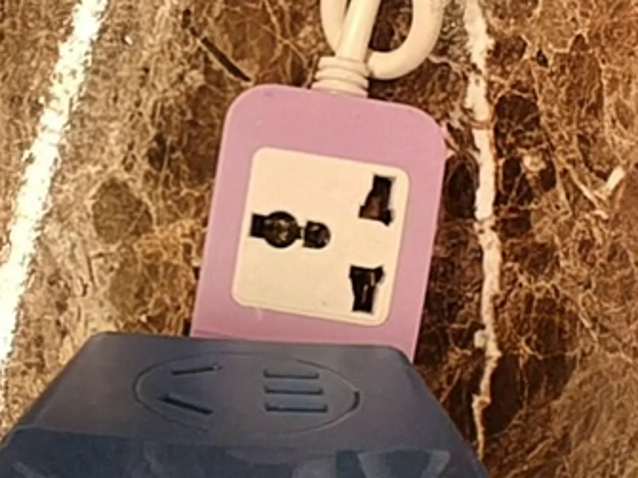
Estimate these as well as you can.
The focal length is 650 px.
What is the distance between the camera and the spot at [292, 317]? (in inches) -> 5.4 in
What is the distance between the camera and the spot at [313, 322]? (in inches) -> 5.4 in
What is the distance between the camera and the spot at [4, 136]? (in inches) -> 6.4 in
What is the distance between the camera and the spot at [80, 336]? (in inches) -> 6.5 in
